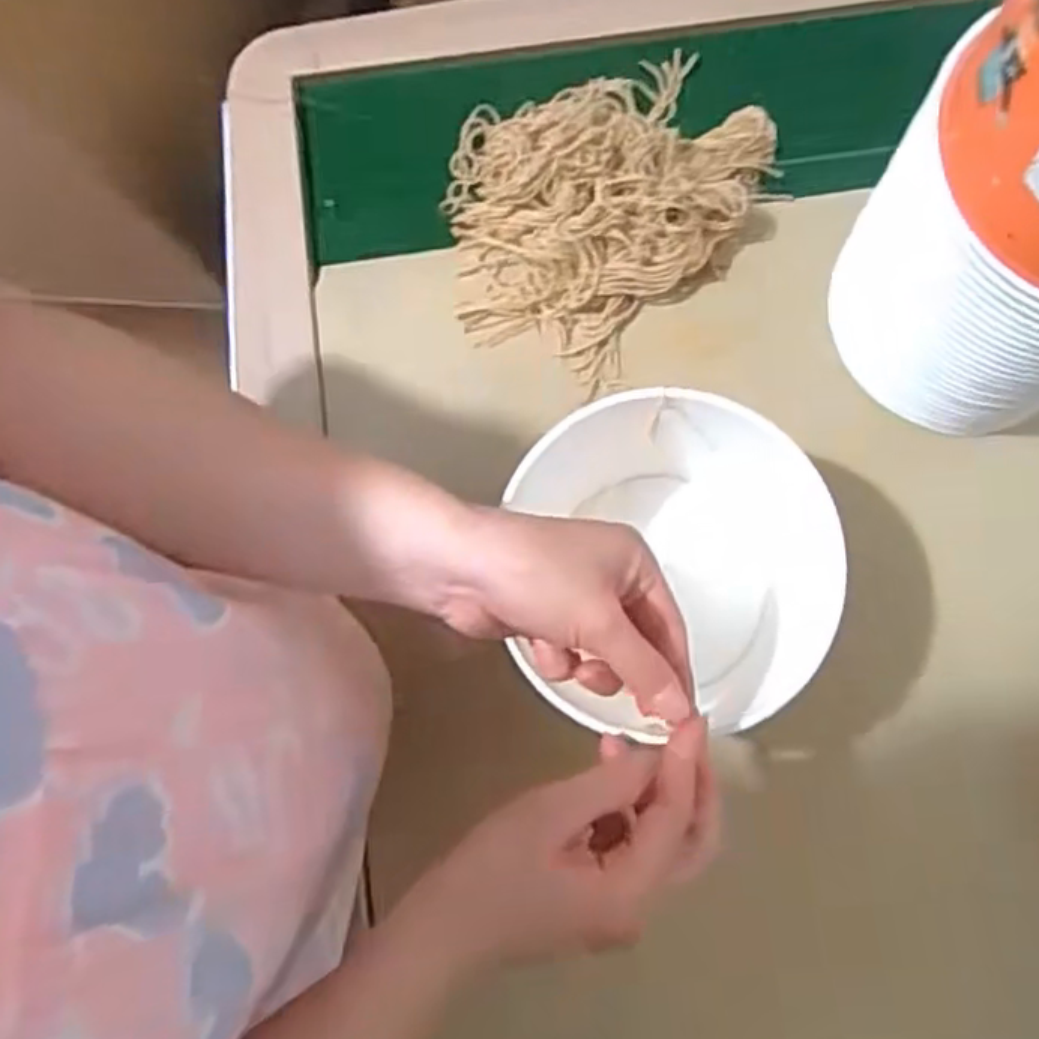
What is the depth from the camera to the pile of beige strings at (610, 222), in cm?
60.5
